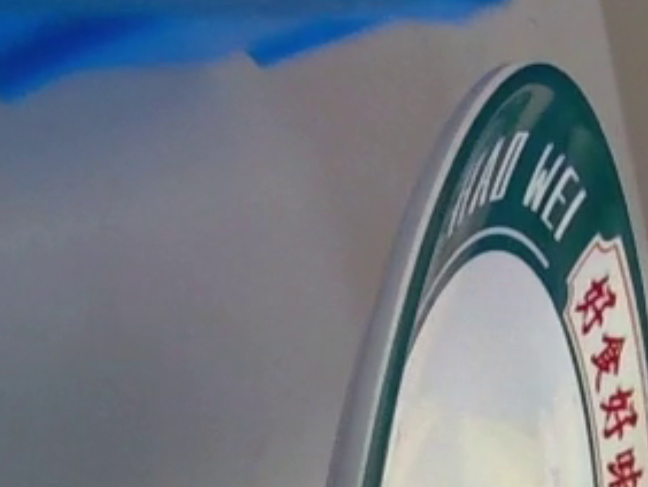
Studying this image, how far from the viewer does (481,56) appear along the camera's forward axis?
0.445 m

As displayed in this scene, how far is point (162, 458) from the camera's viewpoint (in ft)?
0.790

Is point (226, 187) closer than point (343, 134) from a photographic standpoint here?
Yes

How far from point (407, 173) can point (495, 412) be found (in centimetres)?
21.8

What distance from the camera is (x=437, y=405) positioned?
0.144 metres

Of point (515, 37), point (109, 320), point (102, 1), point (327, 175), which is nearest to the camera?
point (102, 1)

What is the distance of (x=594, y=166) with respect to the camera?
169mm

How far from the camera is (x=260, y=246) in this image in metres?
0.290

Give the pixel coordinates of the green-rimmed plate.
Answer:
(513, 458)

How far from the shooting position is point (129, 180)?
252 millimetres

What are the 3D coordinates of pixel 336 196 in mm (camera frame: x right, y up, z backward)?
(4, 16, -330)

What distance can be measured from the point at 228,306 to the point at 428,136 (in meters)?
0.152

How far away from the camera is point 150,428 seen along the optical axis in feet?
0.787

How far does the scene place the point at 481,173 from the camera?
0.414 feet

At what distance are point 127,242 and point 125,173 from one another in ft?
0.063

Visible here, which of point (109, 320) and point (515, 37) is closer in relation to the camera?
point (109, 320)

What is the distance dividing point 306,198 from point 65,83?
3.94 inches

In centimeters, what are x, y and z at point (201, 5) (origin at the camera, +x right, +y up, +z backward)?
(-2.0, 3.8, -14.8)
